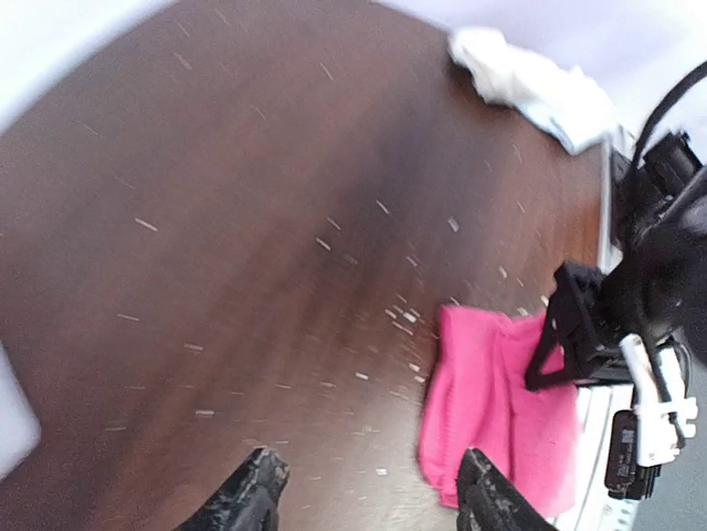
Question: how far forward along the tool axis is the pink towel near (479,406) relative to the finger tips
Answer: 135 millimeters from the fingertips.

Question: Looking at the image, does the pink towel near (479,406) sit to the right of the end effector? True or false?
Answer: True

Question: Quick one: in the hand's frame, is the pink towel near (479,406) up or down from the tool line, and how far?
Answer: The gripper should go 110 millimeters down.

